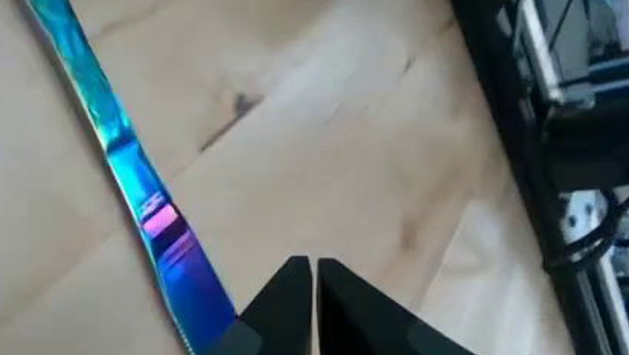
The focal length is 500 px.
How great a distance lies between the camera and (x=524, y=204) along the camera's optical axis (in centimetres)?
38.9

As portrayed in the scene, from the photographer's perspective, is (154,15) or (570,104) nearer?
(154,15)

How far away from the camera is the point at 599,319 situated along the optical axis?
17.58 inches

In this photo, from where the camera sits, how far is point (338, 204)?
0.209 metres

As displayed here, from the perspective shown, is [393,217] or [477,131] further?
[477,131]

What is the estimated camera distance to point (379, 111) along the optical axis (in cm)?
24.4

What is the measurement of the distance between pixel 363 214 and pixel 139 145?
113 mm

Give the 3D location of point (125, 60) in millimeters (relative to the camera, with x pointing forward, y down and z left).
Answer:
(139, -34, 54)

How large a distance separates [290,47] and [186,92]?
0.189ft

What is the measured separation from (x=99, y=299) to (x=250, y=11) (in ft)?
0.376

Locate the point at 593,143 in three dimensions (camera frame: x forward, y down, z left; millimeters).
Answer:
(354, -22, -187)

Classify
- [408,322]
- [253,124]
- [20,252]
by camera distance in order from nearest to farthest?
[408,322] < [20,252] < [253,124]

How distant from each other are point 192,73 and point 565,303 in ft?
1.270

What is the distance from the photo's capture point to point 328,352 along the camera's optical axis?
9.0 cm

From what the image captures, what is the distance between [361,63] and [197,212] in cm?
12.2

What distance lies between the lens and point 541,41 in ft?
1.200

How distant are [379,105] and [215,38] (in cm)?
10.2

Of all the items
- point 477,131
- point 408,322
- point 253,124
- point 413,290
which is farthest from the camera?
point 477,131

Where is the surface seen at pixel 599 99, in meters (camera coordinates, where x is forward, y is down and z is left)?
(0.360, -0.053, -0.194)

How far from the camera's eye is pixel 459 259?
290 mm

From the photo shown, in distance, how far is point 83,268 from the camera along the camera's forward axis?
121 mm

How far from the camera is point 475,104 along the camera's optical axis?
34.0cm
